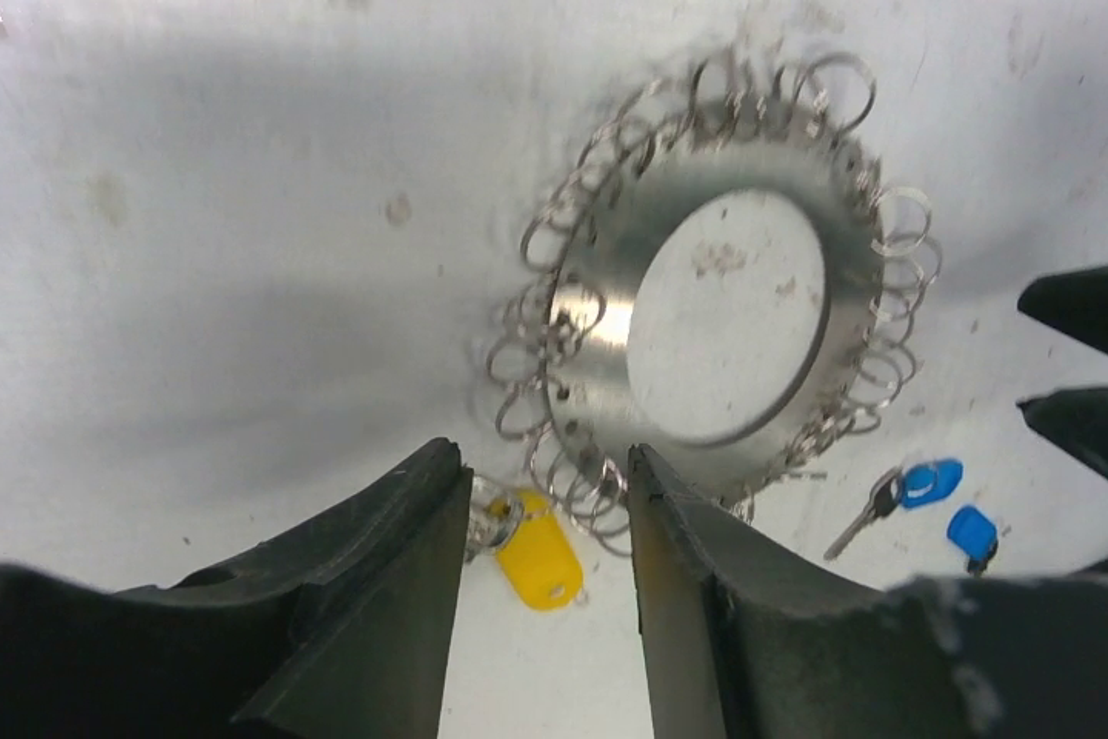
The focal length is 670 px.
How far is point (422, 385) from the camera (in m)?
0.18
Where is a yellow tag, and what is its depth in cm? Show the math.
Location: (534, 558)
Edge pixels: (502, 568), (565, 535)
Apparent size = sqrt((565 - 502)^2 + (568 - 535)^2) = 71 px
True size ≈ 2.3 cm
Depth = focal length * true size / apparent size = 670 * 2.3 / 71 = 21.7 cm
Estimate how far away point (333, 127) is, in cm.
14.4
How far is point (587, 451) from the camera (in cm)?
21.1
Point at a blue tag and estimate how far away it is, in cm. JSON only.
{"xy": [934, 478], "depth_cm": 31.2}
